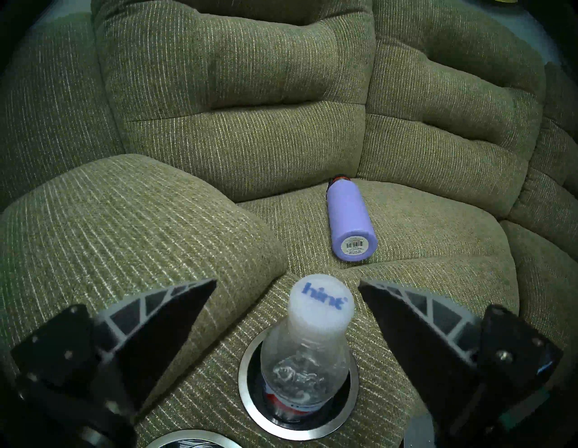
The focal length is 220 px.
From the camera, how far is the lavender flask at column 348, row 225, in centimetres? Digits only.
35.0
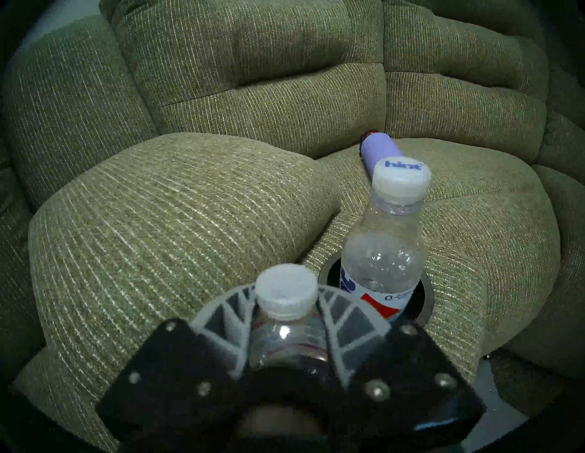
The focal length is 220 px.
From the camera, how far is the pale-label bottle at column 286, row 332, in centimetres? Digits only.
9.3
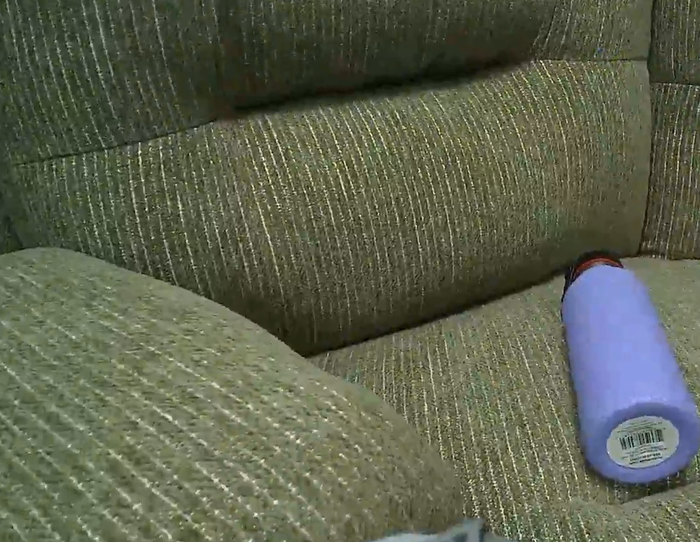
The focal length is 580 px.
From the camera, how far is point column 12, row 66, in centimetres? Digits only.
41.5
